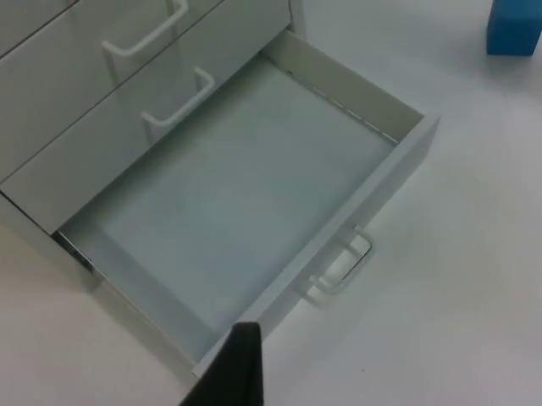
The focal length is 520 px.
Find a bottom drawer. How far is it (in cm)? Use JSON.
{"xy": [213, 234], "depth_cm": 53.0}
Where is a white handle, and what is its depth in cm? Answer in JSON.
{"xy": [117, 51], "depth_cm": 37.7}
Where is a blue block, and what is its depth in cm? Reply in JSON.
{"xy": [514, 27], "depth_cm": 56.0}
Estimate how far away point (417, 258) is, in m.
0.48
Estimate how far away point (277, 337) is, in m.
0.47
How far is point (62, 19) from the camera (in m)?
0.35
